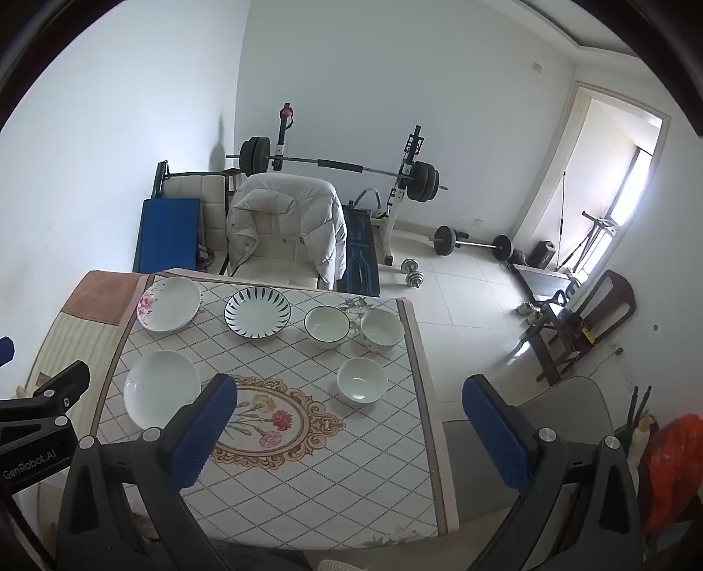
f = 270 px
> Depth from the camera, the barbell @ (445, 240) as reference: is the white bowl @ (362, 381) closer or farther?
closer
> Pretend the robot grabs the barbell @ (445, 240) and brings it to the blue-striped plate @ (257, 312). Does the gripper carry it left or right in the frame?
left
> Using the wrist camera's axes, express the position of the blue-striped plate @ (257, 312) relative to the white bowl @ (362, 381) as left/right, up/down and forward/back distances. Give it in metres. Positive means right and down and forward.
[-0.285, -0.164, 0.083]
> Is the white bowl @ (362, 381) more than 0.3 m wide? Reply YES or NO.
NO
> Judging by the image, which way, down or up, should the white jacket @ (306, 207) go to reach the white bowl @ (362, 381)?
down
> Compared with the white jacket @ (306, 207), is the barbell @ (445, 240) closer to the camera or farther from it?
farther
